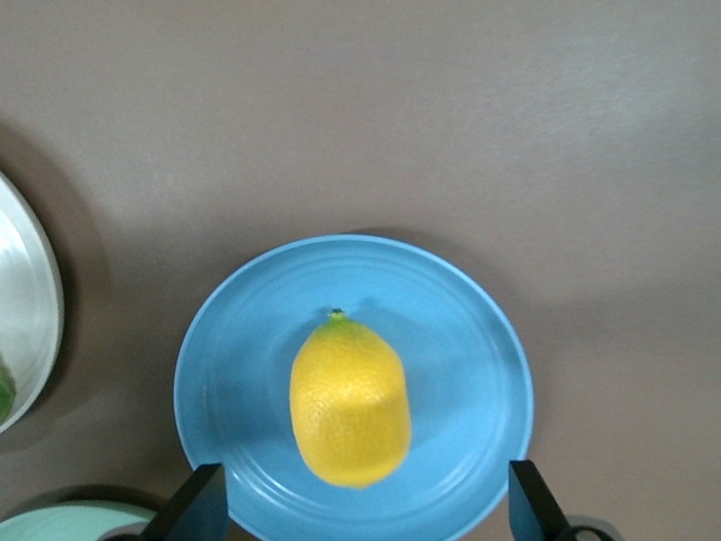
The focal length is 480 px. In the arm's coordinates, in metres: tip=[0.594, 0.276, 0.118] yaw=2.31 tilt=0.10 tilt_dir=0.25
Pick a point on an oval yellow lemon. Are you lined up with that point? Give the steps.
Oval yellow lemon: pixel (350, 402)
Where the gripper would land: (382, 392)
Gap right in the picture ≈ -0.014 m
Gap up in the picture ≈ -0.002 m
Picture right, in the arm's axes = (cos(yaw), sin(yaw)) = (cos(2.31), sin(2.31)) = (-0.674, 0.739)
Picture up, in the arm's axes = (-sin(yaw), cos(yaw)) = (-0.739, -0.674)
Move = gap right × picture right + gap up × picture up = -0.014 × (-0.674, 0.739) + (-0.002) × (-0.739, -0.674) = (0.011, -0.009) m
Target = tip + move = (0.594, 0.276) + (0.011, -0.009) = (0.605, 0.267) m
Length of the move = √(0.011² + (-0.009)²) = 0.014 m
Lined up (within 0.02 m)? 0.014 < 0.02, so yes
